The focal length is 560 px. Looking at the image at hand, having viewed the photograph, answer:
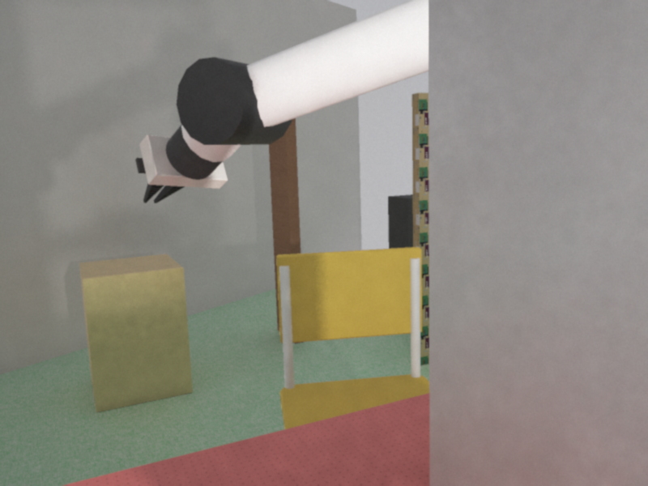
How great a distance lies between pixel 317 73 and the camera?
571 millimetres

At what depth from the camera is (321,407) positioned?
4.890 ft

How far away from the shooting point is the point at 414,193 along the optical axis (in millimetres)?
2855

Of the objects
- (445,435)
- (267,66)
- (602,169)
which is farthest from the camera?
(267,66)

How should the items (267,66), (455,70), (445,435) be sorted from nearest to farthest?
(455,70), (445,435), (267,66)

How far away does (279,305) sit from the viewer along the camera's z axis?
1590 mm

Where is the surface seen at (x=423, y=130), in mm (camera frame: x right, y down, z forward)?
(493, -561, 2776)

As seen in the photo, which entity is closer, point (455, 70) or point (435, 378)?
point (455, 70)

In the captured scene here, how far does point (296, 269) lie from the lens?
1.580m

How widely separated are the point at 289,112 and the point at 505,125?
370mm

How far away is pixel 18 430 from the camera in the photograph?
7.859 feet

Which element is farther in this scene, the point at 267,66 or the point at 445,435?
the point at 267,66

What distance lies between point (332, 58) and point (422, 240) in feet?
7.736

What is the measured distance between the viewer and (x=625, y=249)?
7.81 inches

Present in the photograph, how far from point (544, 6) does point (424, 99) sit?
2627 mm

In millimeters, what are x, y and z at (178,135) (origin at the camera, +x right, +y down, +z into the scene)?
(-176, -130, 677)

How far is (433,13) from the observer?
340mm

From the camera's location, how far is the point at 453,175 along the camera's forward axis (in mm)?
329

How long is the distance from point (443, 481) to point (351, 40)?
40.7 centimetres

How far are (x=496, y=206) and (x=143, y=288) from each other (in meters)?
2.456

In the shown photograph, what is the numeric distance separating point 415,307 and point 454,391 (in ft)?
4.279

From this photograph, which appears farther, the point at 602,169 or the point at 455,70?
the point at 455,70

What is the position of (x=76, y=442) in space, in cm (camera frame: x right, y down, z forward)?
(-100.8, 81.3, 227.5)
